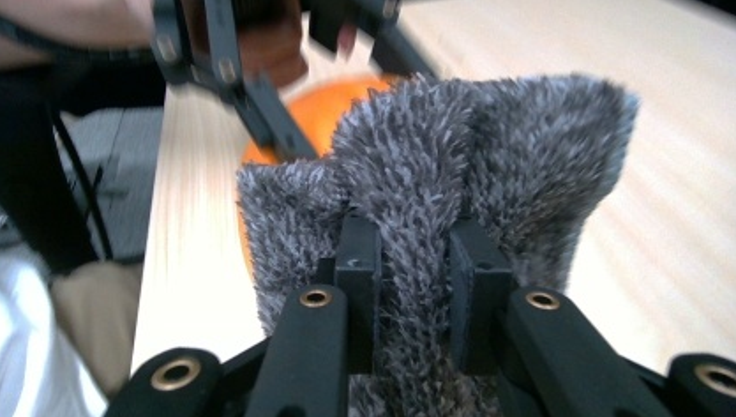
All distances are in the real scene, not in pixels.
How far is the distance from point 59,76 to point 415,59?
306 mm

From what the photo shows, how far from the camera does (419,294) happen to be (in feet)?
0.271

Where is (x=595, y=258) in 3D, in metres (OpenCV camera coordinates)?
(0.132, 0.029, 0.220)

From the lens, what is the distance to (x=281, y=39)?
0.200m

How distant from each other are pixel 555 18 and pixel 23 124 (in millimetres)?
558

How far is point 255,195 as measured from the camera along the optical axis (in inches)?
3.49

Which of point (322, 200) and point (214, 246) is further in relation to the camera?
point (214, 246)

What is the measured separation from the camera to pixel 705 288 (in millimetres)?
204

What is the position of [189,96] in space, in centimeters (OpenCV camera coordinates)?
(-16.7, -10.5, 35.7)

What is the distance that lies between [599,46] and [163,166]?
433 mm

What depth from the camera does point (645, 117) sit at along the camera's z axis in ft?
1.020

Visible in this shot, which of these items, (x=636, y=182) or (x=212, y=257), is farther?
(x=636, y=182)

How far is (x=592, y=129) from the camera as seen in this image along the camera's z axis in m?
0.083

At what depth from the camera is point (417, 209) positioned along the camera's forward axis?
0.082 meters

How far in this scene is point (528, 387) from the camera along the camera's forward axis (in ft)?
0.206

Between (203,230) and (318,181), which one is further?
(203,230)

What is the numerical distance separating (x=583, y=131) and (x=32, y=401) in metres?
0.312

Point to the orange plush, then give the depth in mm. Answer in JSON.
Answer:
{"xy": [316, 103], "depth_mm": 138}

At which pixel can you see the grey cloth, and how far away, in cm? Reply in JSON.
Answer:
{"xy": [461, 174], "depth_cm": 8.3}
